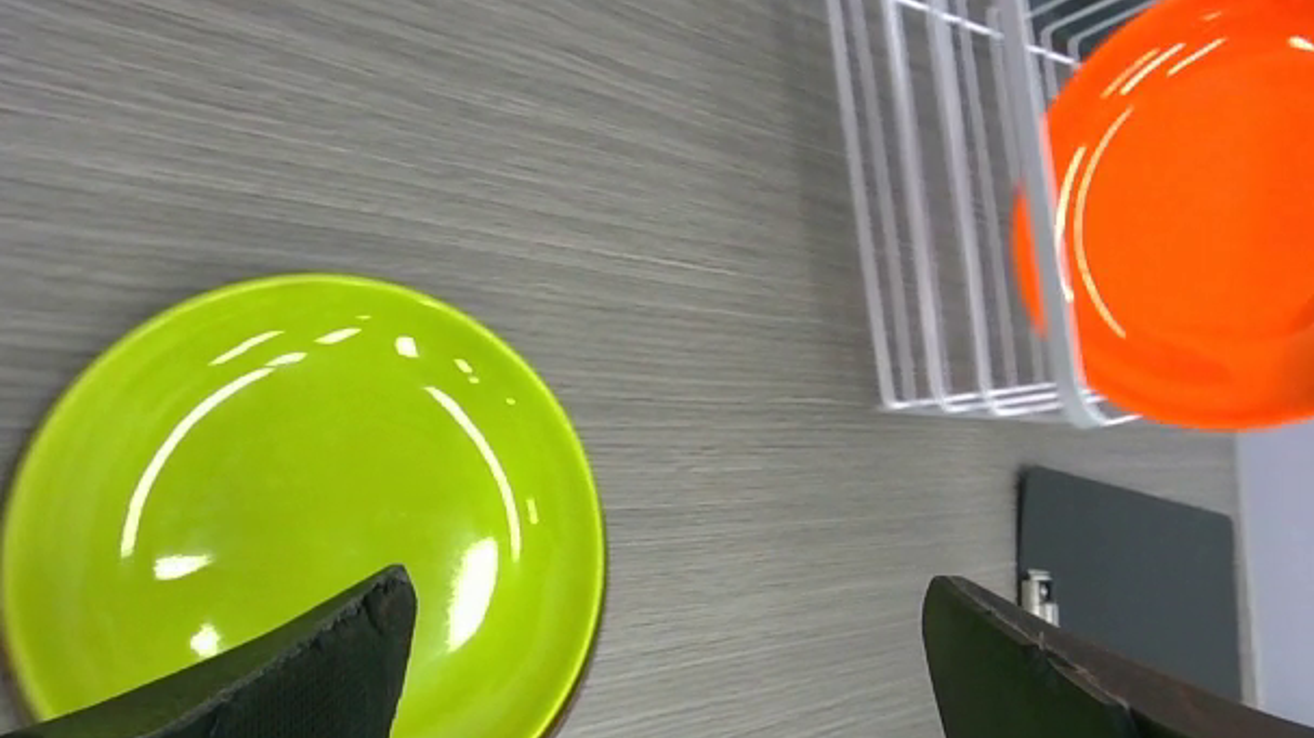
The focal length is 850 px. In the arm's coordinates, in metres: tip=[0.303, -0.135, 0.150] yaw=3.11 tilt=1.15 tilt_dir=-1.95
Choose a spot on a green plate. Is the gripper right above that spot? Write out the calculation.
Green plate: pixel (295, 433)
Where the gripper would land: (399, 596)
Error right in the picture ≈ -0.035 m
Error up in the picture ≈ 0.043 m
Picture right, in the arm's axes = (cos(yaw), sin(yaw)) = (cos(3.11), sin(3.11)) = (-1.000, 0.032)
Picture up, in the arm's axes = (-sin(yaw), cos(yaw)) = (-0.032, -1.000)
Move = error right × picture right + error up × picture up = -0.035 × (-1.000, 0.032) + 0.043 × (-0.032, -1.000) = (0.034, -0.044) m
New position = tip + move = (0.303, -0.135) + (0.034, -0.044) = (0.337, -0.179) m
Length of the move = √(0.034² + (-0.044)²) = 0.056 m
Lined up (within 0.02 m)? 0.056 ≥ 0.02, so no
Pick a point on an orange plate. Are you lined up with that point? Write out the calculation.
Orange plate: pixel (1219, 135)
Where the gripper would land: (399, 596)
Error right in the picture ≈ 0.202 m
Error up in the picture ≈ 0.149 m
Picture right, in the arm's axes = (cos(yaw), sin(yaw)) = (cos(3.11), sin(3.11)) = (-1.000, 0.032)
Picture up, in the arm's axes = (-sin(yaw), cos(yaw)) = (-0.032, -1.000)
Move = error right × picture right + error up × picture up = 0.202 × (-1.000, 0.032) + 0.149 × (-0.032, -1.000) = (-0.207, -0.143) m
New position = tip + move = (0.303, -0.135) + (-0.207, -0.143) = (0.096, -0.278) m
Length of the move = √((-0.207)² + (-0.143)²) = 0.252 m
Lined up (within 0.02 m)? 0.252 ≥ 0.02, so no
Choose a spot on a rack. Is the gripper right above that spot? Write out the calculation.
Rack: pixel (955, 53)
Where the gripper would land: (399, 596)
Error right in the picture ≈ 0.285 m
Error up in the picture ≈ 0.300 m
Picture right, in the arm's axes = (cos(yaw), sin(yaw)) = (cos(3.11), sin(3.11)) = (-1.000, 0.032)
Picture up, in the arm's axes = (-sin(yaw), cos(yaw)) = (-0.032, -1.000)
Move = error right × picture right + error up × picture up = 0.285 × (-1.000, 0.032) + 0.300 × (-0.032, -1.000) = (-0.295, -0.291) m
New position = tip + move = (0.303, -0.135) + (-0.295, -0.291) = (0.008, -0.426) m
Length of the move = √((-0.295)² + (-0.291)²) = 0.414 m
Lined up (within 0.02 m)? 0.414 ≥ 0.02, so no
